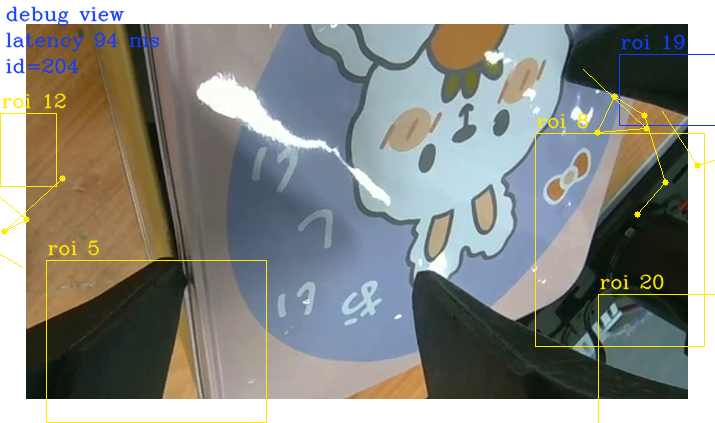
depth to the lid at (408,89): 0.151 m
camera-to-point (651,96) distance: 0.176 m
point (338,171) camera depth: 0.151 m
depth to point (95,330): 0.087 m
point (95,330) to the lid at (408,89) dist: 0.102 m
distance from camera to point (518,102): 0.180 m
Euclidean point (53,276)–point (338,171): 0.120 m
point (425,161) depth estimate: 0.169 m
